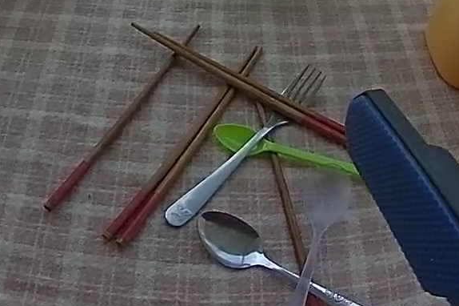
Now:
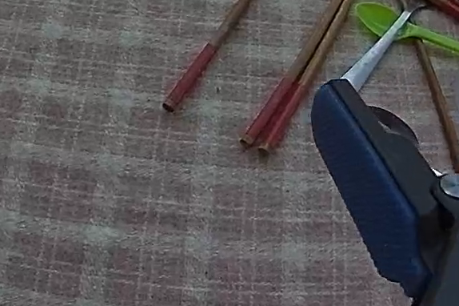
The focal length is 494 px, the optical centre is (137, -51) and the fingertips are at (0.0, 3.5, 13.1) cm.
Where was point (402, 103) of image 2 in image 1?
[250, 208]
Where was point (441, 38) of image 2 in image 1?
[294, 152]
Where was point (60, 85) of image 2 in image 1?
out of view
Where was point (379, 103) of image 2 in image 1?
[226, 209]
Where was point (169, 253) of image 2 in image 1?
out of view
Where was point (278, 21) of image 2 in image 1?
[146, 141]
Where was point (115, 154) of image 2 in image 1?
[7, 240]
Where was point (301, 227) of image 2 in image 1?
[148, 302]
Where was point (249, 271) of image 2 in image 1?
out of view
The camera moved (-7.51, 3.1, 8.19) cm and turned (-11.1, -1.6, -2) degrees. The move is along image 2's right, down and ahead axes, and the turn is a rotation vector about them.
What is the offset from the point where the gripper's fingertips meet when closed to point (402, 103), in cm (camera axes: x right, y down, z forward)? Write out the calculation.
Same point in image 1: (250, 208)
Lens distortion: too large to triangulate
Depth ≈ 25.6 cm
Right of the camera ≈ 16.0 cm
Down from the camera ≈ 9.3 cm
From the fingertips = (right, down, depth) - fingertips = (16.0, 9.3, 25.6) - (0.0, 3.5, 13.1) = (16.0, 5.8, 12.5) cm
Would closing now pinch that exact spot? no
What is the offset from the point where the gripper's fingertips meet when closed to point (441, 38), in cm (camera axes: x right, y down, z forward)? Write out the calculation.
Same point in image 1: (294, 152)
Lens distortion: too large to triangulate
Depth ≈ 27.5 cm
Right of the camera ≈ 19.9 cm
Down from the camera ≈ 5.8 cm
From the fingertips = (right, down, depth) - fingertips = (19.9, 5.8, 27.5) - (0.0, 3.5, 13.1) = (19.9, 2.3, 14.4) cm
Would closing now pinch that exact spot? no
